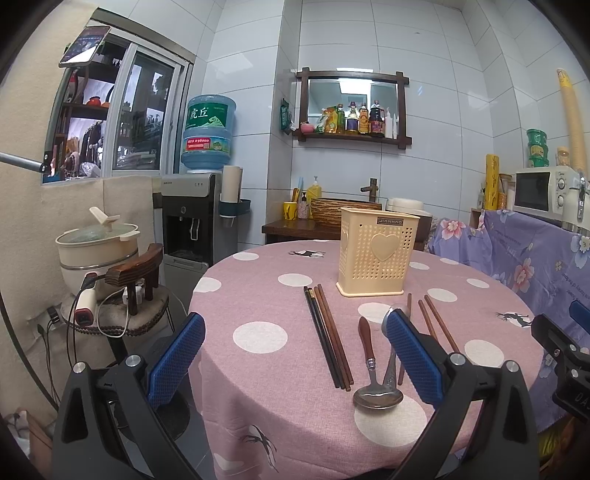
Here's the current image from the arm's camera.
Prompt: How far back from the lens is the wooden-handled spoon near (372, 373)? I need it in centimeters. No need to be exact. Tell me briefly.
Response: Approximately 21 cm.

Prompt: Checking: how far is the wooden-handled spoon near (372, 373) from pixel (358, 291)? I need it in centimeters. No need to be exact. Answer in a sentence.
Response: My estimate is 20 cm.

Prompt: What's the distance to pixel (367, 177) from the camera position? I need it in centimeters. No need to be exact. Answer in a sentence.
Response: Its depth is about 136 cm.

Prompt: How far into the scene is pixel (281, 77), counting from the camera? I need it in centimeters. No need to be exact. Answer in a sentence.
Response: Its depth is about 105 cm.

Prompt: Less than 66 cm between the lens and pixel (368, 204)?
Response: no

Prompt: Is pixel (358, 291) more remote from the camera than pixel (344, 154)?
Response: no

